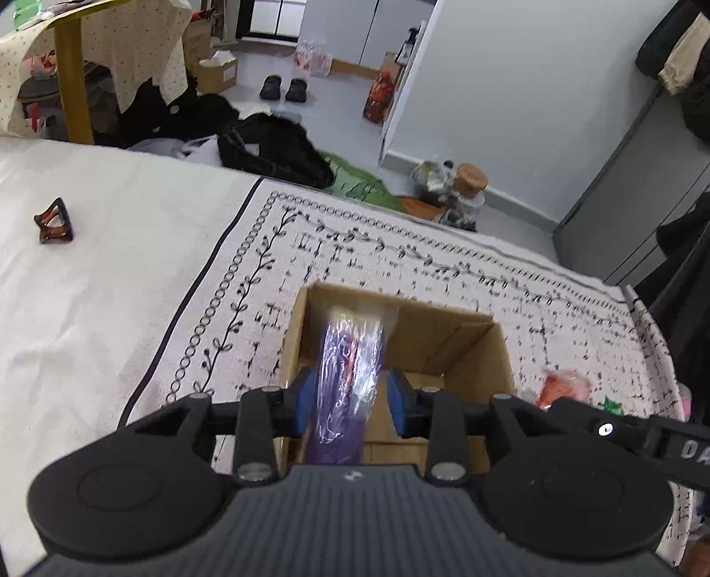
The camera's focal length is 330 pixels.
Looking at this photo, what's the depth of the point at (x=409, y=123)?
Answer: Close to 1.140 m.
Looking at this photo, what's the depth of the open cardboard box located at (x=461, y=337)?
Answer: Close to 0.246 m.
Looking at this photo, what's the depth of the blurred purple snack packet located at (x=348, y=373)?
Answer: Close to 0.216 m.
